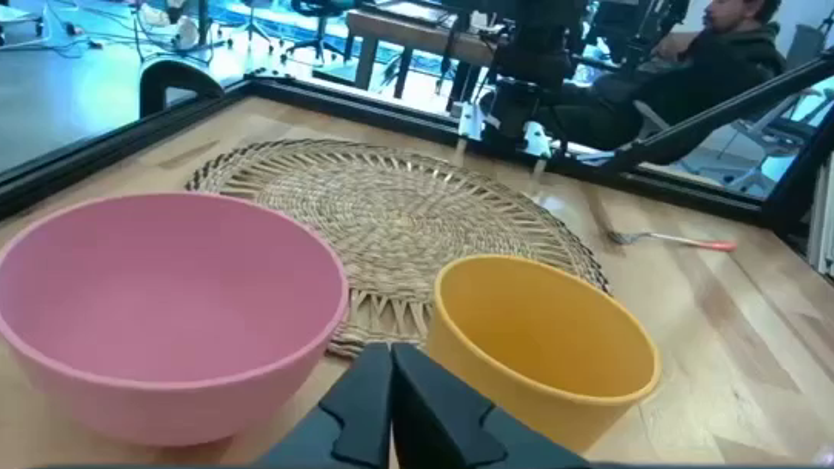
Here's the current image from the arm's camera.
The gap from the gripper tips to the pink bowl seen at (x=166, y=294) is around 20.7 cm.
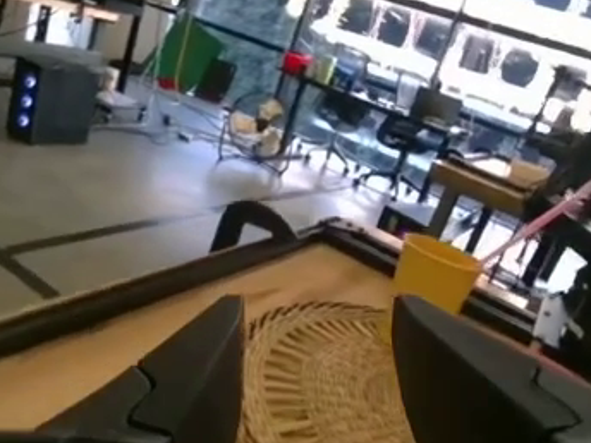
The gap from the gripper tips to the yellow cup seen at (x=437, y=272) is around 43.6 cm.
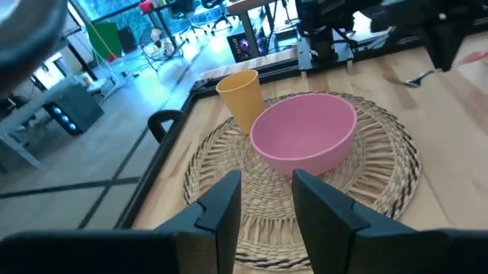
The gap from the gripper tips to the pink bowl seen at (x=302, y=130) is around 32.6 cm.
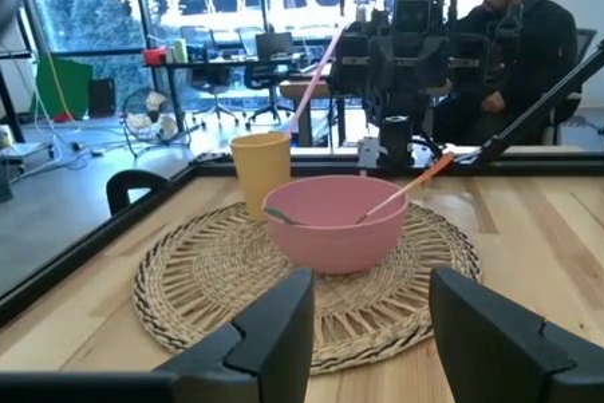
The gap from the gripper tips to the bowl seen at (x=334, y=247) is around 29.1 cm.
